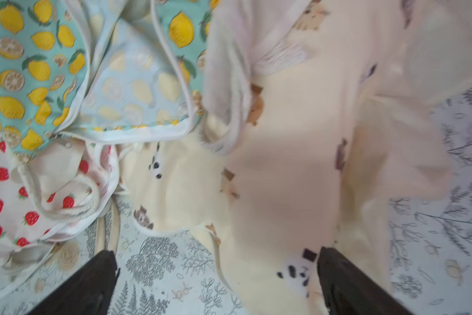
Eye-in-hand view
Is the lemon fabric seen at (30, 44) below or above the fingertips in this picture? The lemon fabric seen at (30, 44) appears above the fingertips in the picture.
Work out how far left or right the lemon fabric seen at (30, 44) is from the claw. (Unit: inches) For the fingers to line up with the lemon fabric seen at (30, 44), the hand should shift 8.1 inches left.
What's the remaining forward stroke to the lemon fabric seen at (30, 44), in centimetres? To be level with the lemon fabric seen at (30, 44), the gripper must still advance 18.8 centimetres.
